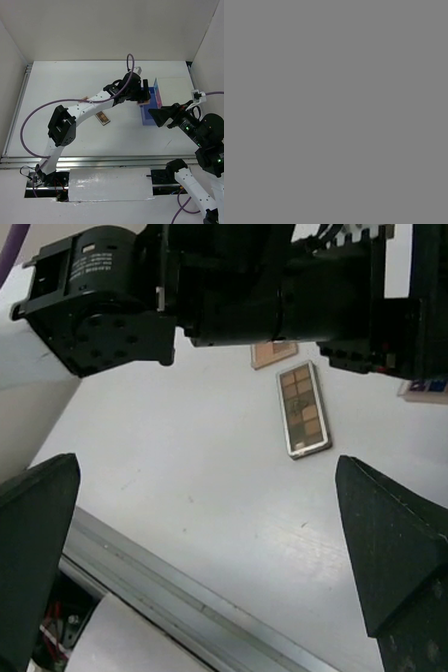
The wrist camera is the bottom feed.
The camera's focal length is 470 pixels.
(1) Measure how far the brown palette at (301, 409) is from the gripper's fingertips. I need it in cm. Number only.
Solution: 44.8
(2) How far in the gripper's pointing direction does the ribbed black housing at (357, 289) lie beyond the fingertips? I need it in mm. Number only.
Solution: 157
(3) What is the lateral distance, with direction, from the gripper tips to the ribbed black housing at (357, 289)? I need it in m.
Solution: right: 0.086
